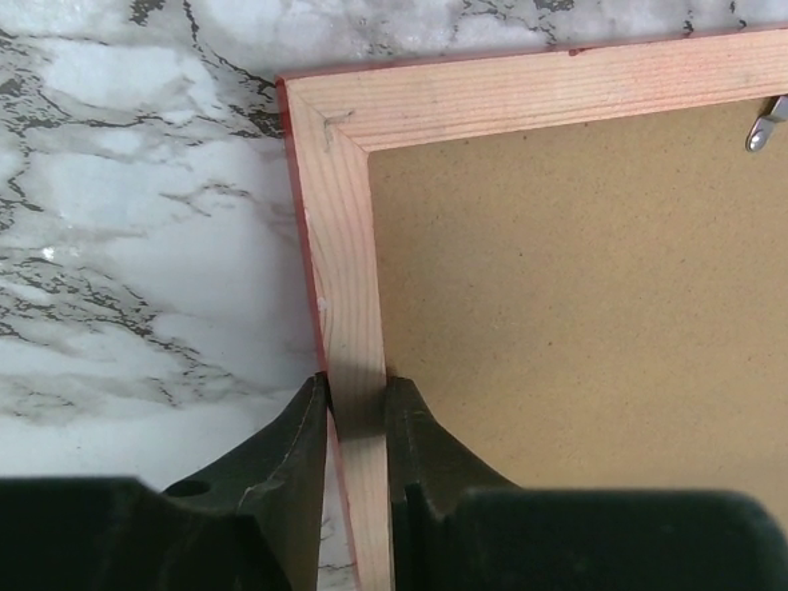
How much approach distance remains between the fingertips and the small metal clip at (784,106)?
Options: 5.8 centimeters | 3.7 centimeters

5.8 centimeters

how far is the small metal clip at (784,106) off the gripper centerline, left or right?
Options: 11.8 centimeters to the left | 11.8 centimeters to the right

11.8 centimeters to the right

